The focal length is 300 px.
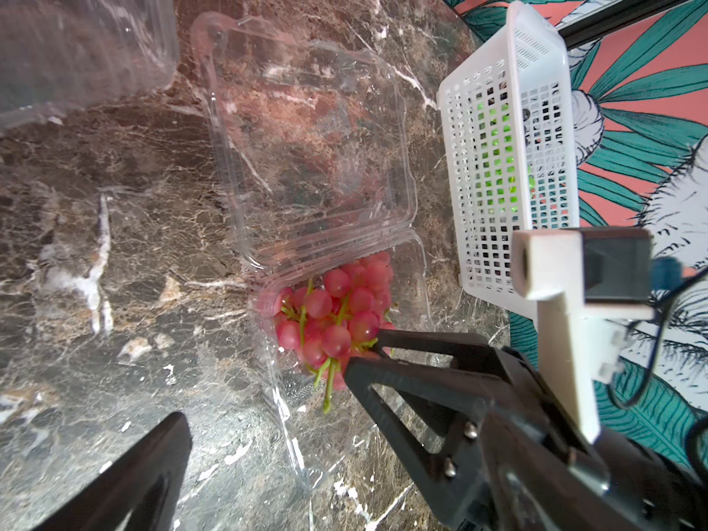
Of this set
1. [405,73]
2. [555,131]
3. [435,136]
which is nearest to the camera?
[405,73]

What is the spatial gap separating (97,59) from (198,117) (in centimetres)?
5.5

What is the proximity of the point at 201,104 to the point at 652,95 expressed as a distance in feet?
2.233

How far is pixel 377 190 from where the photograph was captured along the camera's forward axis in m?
0.318

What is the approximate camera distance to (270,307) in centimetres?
22.7

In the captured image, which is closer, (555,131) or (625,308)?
(625,308)

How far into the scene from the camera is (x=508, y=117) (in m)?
0.336

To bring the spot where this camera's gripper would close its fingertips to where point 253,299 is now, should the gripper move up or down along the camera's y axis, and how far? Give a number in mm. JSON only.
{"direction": "up", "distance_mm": 24}

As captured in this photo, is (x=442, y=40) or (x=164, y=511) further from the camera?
(x=442, y=40)

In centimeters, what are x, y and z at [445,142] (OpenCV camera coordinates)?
(12.2, -15.7, 41.2)

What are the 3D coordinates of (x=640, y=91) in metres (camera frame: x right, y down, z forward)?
(0.468, -0.268, 0.519)

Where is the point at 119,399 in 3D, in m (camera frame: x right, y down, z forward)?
(-0.132, 0.071, 0.159)

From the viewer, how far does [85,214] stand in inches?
5.78

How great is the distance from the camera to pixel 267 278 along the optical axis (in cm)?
22.5

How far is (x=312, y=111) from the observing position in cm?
25.5

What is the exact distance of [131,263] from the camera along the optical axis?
162 mm

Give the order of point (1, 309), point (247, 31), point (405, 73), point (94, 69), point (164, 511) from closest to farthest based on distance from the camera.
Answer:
1. point (164, 511)
2. point (1, 309)
3. point (94, 69)
4. point (247, 31)
5. point (405, 73)

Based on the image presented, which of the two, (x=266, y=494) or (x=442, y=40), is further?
(x=442, y=40)

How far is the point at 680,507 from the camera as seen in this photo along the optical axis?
0.425ft

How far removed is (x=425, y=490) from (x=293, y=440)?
0.142m

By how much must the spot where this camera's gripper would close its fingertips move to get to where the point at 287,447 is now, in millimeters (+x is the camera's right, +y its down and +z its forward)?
(-47, 87, 141)

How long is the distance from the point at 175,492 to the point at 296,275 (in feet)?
0.550

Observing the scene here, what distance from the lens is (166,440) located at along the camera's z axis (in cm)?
8.1

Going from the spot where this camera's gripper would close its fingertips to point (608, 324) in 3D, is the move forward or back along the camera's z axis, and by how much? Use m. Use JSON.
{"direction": "forward", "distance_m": 0.049}

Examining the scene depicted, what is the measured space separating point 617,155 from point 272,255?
62.5 cm

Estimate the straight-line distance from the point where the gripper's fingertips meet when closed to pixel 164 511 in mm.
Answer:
51

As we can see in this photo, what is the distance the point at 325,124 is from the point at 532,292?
213 millimetres
